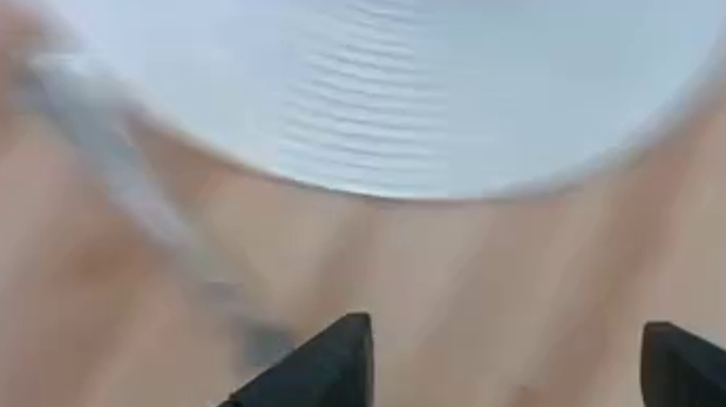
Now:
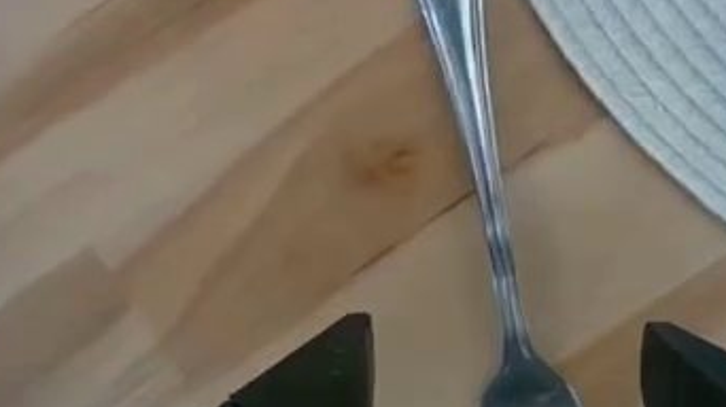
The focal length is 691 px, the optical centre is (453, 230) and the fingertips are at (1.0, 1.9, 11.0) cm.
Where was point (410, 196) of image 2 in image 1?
[121, 272]
